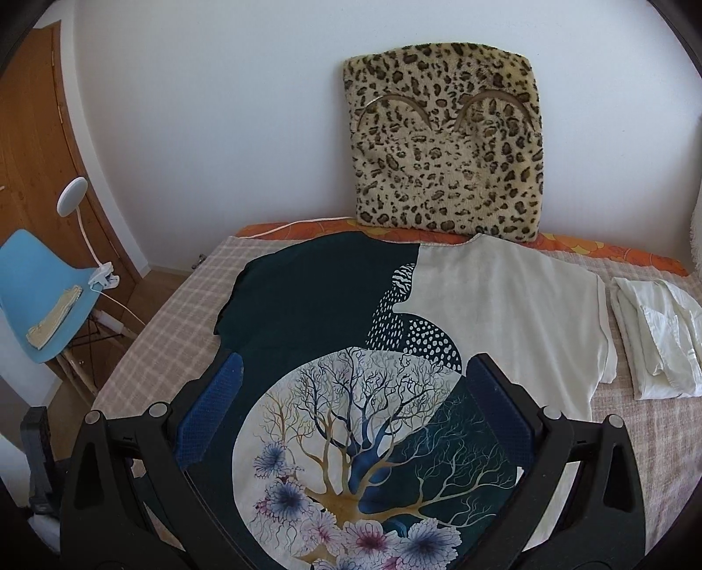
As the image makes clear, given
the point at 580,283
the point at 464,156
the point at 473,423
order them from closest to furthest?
1. the point at 473,423
2. the point at 580,283
3. the point at 464,156

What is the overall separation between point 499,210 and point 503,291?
0.166 meters

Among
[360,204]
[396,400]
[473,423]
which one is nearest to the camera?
[473,423]

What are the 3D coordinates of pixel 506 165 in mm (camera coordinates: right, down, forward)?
(258, -189, 378)

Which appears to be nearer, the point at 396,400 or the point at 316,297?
the point at 396,400

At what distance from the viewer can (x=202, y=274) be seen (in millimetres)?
516

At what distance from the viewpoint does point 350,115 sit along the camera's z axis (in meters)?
0.456

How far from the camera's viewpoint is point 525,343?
10.05 inches

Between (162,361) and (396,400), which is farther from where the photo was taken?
(162,361)

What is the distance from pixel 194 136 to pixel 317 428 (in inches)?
33.26

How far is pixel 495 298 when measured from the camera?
0.318 metres

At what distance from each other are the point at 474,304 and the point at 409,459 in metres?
0.206

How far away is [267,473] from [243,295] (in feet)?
0.930

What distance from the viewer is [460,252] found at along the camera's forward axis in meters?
0.411

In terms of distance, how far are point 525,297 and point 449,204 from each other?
0.716ft

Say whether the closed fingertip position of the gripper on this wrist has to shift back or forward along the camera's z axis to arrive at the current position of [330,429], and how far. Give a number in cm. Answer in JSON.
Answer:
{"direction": "forward", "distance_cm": 9.8}

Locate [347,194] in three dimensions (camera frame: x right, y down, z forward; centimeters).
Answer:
(-1.5, -19.0, 60.1)

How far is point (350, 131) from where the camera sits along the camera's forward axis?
0.509 meters

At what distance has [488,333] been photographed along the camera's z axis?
27.9 cm

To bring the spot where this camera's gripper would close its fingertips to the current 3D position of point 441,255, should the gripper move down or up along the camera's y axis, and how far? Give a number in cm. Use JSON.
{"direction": "up", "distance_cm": 7.1}

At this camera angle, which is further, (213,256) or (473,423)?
(213,256)

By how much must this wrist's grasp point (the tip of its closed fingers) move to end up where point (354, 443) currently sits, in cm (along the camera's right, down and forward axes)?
(0.0, 11.2, 8.3)

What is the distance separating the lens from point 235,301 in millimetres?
404

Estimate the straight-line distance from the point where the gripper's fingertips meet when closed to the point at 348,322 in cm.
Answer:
20.9

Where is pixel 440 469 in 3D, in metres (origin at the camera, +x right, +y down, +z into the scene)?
(0.073, 0.160, 0.177)

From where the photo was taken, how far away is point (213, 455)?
0.690ft

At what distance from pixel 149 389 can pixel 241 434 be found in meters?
0.191
